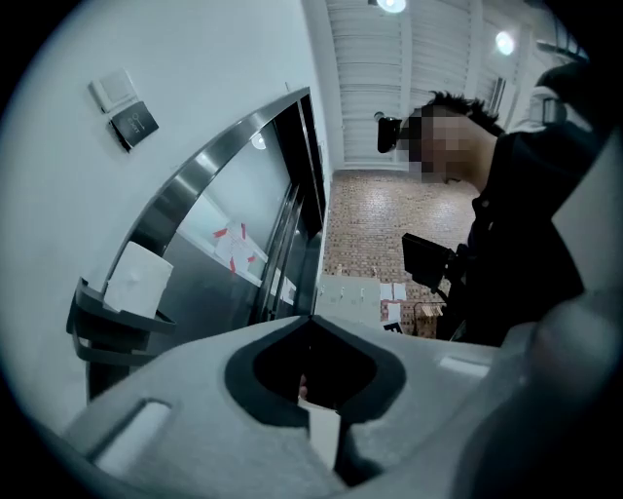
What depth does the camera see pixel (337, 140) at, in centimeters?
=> 392.1 centimeters
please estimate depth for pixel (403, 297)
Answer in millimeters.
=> 2143 millimeters
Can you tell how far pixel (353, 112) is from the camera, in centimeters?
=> 330.2 centimeters
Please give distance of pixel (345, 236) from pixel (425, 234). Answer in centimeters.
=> 183.5 centimeters
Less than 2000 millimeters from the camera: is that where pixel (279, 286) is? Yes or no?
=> yes
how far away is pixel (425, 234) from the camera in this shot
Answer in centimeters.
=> 278.2 centimeters
